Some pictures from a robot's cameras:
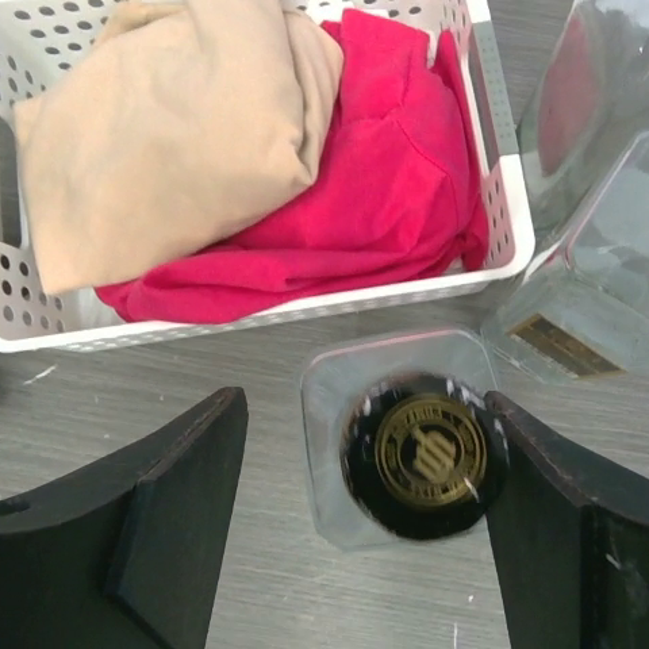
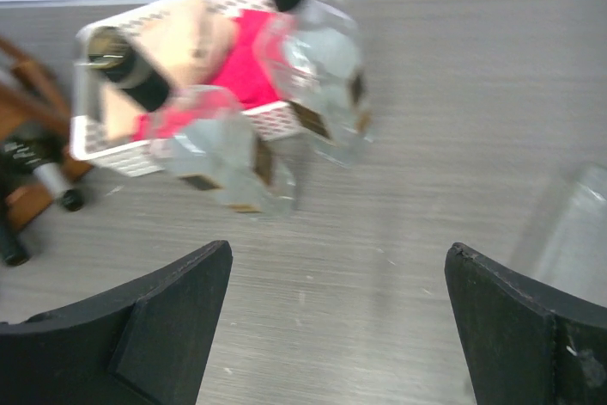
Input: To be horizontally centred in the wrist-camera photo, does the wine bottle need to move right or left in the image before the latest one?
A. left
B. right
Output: A
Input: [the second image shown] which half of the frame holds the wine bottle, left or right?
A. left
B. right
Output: A
